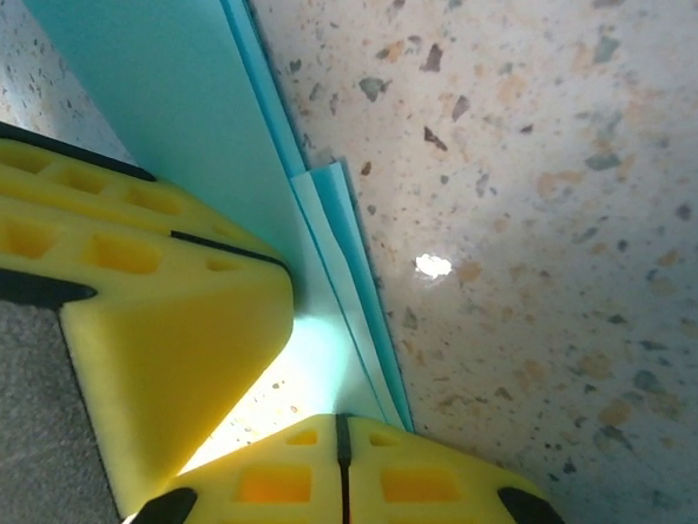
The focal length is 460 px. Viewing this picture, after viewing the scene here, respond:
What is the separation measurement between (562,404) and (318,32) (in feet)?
0.21

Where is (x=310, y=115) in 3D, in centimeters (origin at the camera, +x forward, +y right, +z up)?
(7.4, -0.6, 2.4)

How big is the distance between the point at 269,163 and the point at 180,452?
0.159ft

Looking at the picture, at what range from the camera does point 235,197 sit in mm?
89

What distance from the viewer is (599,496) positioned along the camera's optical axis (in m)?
0.07

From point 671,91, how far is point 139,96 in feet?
0.31

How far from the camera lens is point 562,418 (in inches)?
2.57

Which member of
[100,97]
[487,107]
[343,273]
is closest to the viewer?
[487,107]

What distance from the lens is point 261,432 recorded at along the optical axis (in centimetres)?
11.3

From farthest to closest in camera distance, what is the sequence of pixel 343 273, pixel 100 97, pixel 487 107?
pixel 100 97 > pixel 343 273 > pixel 487 107

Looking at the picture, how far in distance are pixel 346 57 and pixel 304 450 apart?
6.0 centimetres

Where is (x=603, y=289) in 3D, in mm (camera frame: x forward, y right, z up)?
(57, 31, -3)

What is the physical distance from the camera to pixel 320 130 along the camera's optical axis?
0.07 m

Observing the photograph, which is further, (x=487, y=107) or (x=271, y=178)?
(x=271, y=178)

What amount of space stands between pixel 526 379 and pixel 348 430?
0.03 meters

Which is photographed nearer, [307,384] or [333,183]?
[333,183]

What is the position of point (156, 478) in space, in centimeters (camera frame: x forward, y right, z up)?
(6.2, -2.7, -3.0)

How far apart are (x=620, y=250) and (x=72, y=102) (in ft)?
0.41

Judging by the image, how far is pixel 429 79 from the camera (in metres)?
0.06

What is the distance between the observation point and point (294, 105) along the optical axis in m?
0.07

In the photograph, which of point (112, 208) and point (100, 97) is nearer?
point (112, 208)

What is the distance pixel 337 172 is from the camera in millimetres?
74

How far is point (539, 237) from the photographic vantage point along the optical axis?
0.195 ft
